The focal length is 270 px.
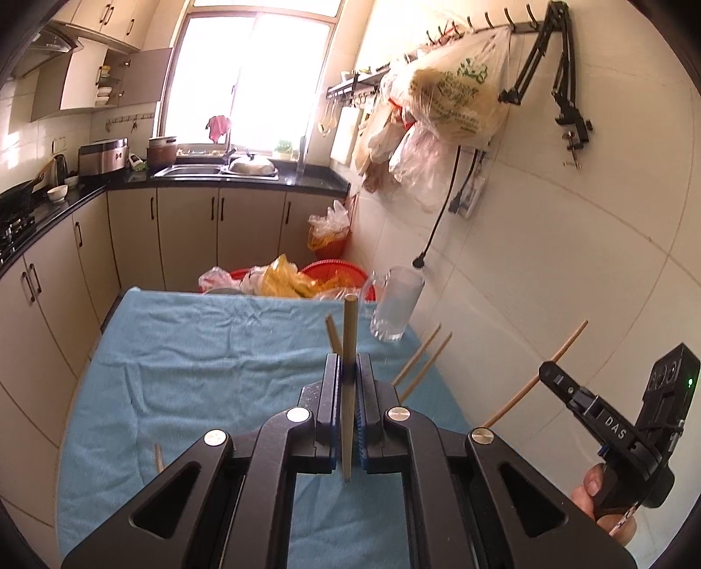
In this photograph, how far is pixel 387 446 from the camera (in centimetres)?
7.1

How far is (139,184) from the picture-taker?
1.03 m

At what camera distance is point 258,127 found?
1.57m

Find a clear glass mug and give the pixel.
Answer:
(396, 306)

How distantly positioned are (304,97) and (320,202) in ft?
2.98

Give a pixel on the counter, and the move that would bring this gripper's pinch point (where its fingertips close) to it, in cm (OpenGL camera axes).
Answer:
[175, 372], offset (-29.5, -10.3, -24.5)

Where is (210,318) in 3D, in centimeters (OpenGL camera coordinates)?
(-28.7, -5.6, -50.7)

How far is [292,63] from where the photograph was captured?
4.462 feet

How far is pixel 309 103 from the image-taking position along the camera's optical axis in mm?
1567

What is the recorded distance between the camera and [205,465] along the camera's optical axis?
5.4 cm

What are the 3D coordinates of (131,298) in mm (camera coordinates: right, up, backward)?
(-500, -16, -474)

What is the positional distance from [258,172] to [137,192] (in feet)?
2.35

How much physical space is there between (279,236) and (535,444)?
147.5 centimetres

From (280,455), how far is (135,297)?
0.63 m

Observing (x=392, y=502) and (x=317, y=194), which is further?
(x=317, y=194)

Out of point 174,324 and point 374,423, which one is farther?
point 174,324

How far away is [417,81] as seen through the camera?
43.1cm

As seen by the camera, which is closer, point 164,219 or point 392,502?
point 392,502

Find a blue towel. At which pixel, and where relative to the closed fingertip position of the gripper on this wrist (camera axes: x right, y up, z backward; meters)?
(197, 342), offset (-0.286, -0.061, -0.317)

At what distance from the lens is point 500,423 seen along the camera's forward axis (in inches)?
18.77
